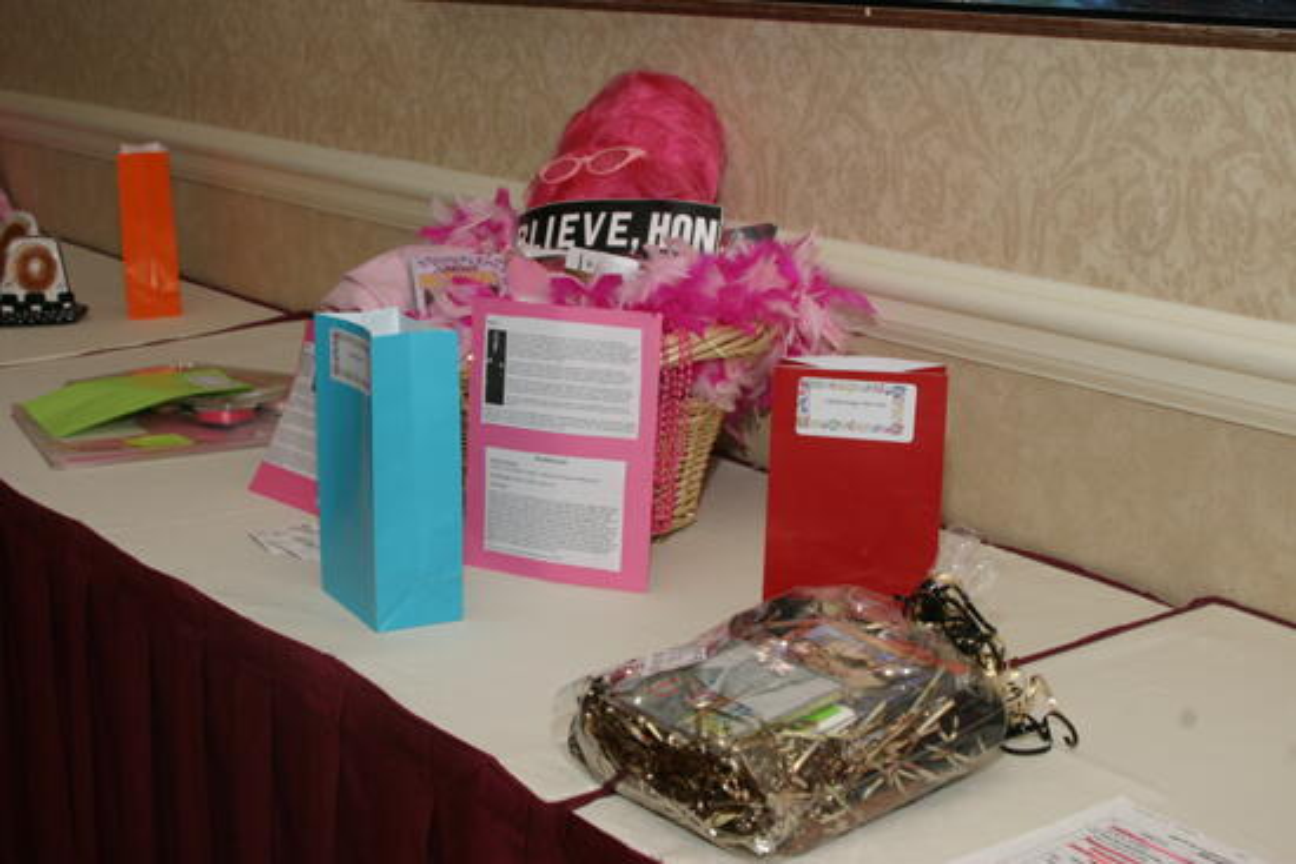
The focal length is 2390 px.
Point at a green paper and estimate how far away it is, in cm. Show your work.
Position in the image: (123, 396)
Opposite edges: (31, 415), (248, 384)
Size in the image = √((248 - 31)² + (415 - 384)²) = 219 px
Real size ≈ 24.8 cm
Depth = focal length × real size / size in the image = 2390 × 24.8 / 219 = 270.6 cm
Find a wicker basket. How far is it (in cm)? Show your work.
Position in the image: (691, 420)
Opposite edges: (660, 535), (715, 328)
Size in the image = √((715 - 660)² + (535 - 328)²) = 214 px
Real size ≈ 20.9 cm
Depth = focal length × real size / size in the image = 2390 × 20.9 / 214 = 233.4 cm
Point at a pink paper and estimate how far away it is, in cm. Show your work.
Position in the image: (561, 443)
Opposite edges: (559, 307), (564, 580)
Size in the image = √((564 - 559)² + (580 - 307)²) = 273 px
Real size ≈ 25.8 cm
Depth = focal length × real size / size in the image = 2390 × 25.8 / 273 = 225.9 cm
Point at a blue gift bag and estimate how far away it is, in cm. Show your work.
Position in the image: (389, 467)
Opposite edges: (380, 309), (401, 627)
Size in the image = √((401 - 380)² + (627 - 309)²) = 319 px
Real size ≈ 28.5 cm
Depth = focal length × real size / size in the image = 2390 × 28.5 / 319 = 213.5 cm
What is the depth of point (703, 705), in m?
1.847
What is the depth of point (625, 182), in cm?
246.9
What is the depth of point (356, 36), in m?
3.229
